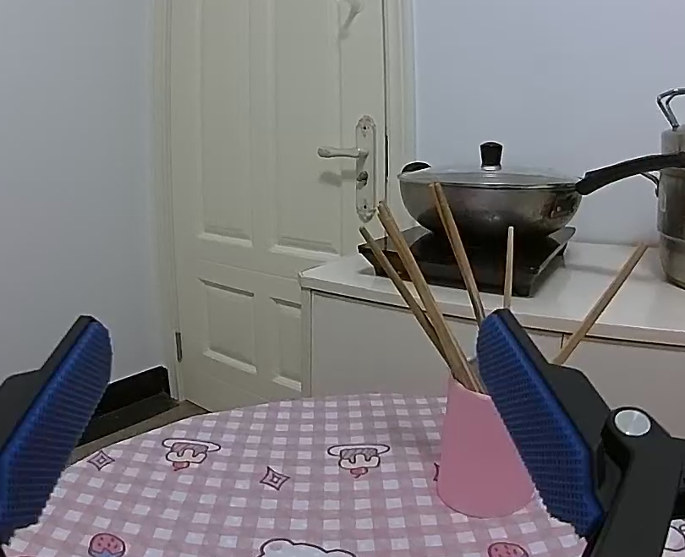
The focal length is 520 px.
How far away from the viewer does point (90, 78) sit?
Depth: 4.7 ft.
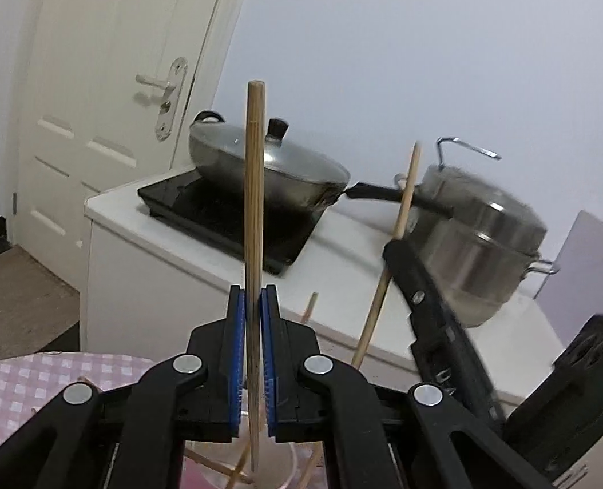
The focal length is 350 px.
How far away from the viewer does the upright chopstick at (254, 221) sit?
Depth: 0.4 ft.
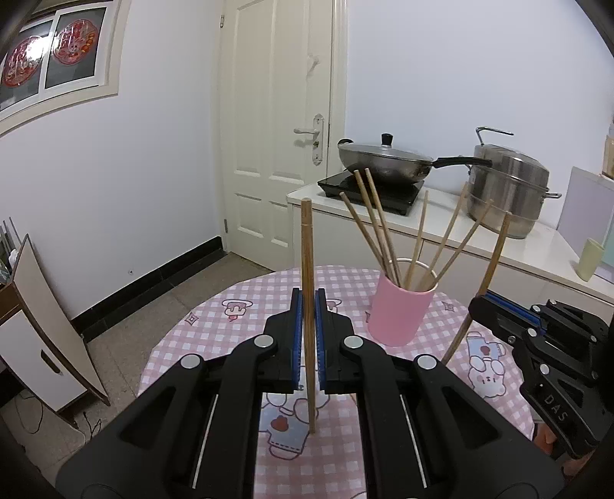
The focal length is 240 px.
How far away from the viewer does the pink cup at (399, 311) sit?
Depth: 0.9 ft.
